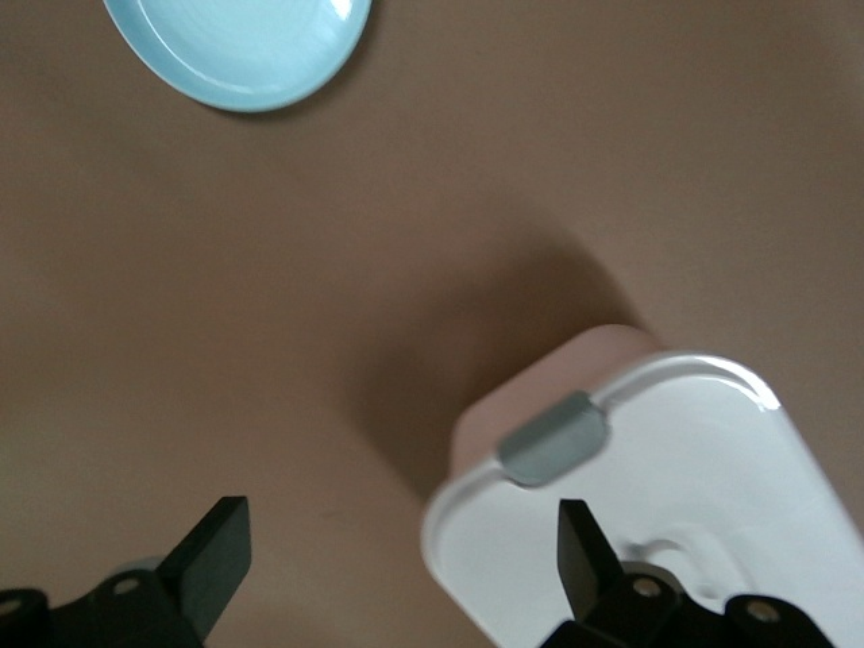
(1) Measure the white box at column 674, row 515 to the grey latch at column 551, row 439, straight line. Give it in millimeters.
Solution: The distance is about 99 mm.
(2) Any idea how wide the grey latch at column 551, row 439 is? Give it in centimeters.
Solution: It measures about 3.6 cm.
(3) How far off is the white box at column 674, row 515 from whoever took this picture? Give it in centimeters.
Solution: 32.1 cm from the camera.
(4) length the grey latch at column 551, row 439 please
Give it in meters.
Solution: Approximately 0.069 m.
